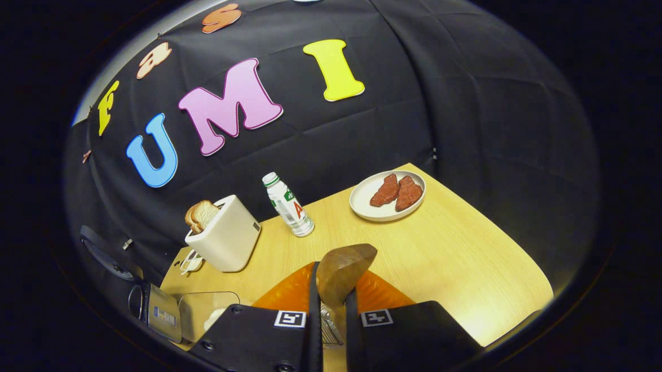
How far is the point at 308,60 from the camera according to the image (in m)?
0.53

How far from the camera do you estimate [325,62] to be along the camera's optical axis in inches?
21.47

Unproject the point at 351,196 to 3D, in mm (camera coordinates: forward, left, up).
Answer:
(506, -58, -35)

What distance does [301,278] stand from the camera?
112 mm

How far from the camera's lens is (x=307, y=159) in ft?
2.23

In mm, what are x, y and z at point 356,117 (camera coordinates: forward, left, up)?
(660, -100, 303)

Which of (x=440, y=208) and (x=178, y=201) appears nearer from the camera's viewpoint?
(x=440, y=208)

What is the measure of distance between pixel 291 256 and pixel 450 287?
36.1 cm

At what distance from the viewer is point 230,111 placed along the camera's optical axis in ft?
1.76

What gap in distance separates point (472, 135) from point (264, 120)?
81.8 cm

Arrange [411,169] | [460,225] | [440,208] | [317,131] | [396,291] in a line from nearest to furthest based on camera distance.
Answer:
[396,291], [460,225], [440,208], [411,169], [317,131]

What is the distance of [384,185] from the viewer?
1.677ft

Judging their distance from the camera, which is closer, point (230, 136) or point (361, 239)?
point (361, 239)

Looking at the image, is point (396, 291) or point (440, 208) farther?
point (440, 208)

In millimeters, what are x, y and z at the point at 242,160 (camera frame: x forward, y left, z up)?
(621, 335, 109)

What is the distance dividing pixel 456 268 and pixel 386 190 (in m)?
0.31

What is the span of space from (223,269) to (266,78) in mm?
738

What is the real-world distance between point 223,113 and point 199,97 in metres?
0.14

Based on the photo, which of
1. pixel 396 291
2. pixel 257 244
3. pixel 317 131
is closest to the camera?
pixel 396 291

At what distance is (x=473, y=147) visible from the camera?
565mm

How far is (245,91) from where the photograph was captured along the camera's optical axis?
52.2 cm

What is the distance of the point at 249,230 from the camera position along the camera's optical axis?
511 millimetres

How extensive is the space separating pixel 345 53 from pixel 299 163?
55.3 cm
